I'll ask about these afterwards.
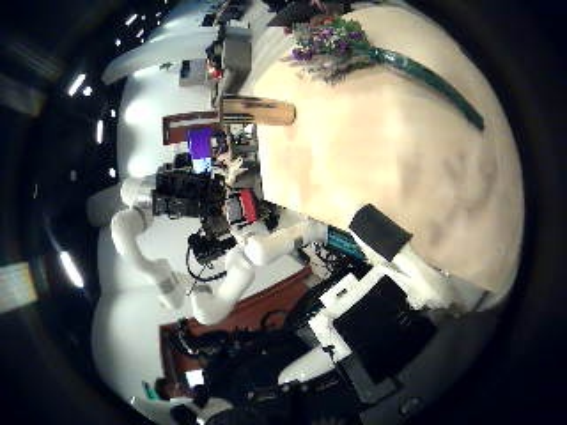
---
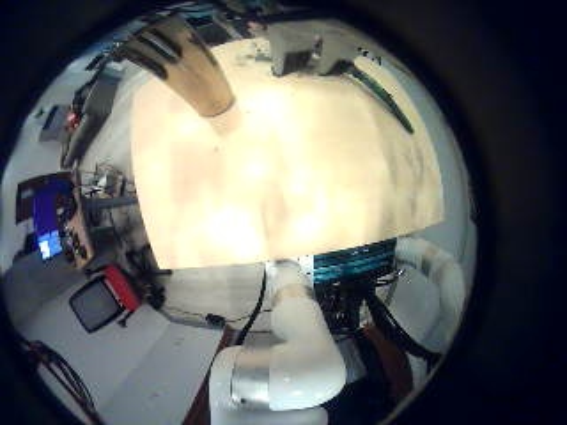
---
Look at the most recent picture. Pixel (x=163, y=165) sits 0.327 m from the camera.
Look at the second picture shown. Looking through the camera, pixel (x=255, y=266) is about 1.096 m away.
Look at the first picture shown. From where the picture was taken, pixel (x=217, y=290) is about 0.409 m away.
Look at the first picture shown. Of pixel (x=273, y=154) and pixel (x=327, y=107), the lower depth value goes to pixel (x=327, y=107).
